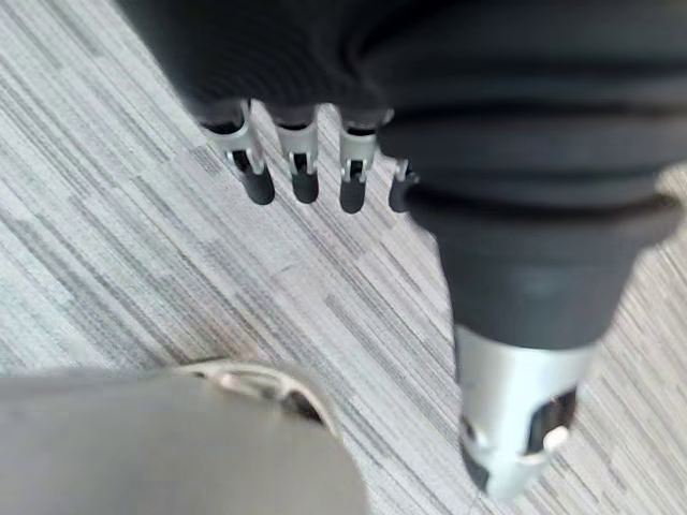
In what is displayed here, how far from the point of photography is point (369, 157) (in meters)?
0.13

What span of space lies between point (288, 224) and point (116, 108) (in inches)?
12.48

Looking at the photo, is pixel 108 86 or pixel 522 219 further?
pixel 108 86

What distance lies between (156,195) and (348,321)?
368 millimetres

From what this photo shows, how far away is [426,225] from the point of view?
0.05 m

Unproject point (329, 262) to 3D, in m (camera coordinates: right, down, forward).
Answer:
(-0.042, -0.008, 0.582)

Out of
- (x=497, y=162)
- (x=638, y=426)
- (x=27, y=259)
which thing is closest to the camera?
(x=497, y=162)

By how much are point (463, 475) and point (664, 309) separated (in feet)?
2.97

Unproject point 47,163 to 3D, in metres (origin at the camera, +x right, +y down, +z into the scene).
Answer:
(-0.431, -0.146, 0.457)

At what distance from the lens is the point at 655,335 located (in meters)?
0.94

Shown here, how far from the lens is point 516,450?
2.48 inches

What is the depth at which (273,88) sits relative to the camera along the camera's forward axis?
68 millimetres

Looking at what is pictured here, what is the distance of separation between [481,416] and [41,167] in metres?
0.63

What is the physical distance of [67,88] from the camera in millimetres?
488

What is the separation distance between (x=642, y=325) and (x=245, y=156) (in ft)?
3.90

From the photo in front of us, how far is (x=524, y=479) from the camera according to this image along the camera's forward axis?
0.07 m

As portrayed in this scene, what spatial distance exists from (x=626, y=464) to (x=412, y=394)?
603 mm

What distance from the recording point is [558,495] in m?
0.64

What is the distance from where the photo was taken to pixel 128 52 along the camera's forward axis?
1.768 ft

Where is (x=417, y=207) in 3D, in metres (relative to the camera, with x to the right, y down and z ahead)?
(0.011, -0.010, 0.053)

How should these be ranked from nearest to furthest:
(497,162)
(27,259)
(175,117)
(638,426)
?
(497,162) < (27,259) < (175,117) < (638,426)

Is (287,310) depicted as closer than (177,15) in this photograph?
No

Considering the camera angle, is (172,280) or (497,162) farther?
(172,280)
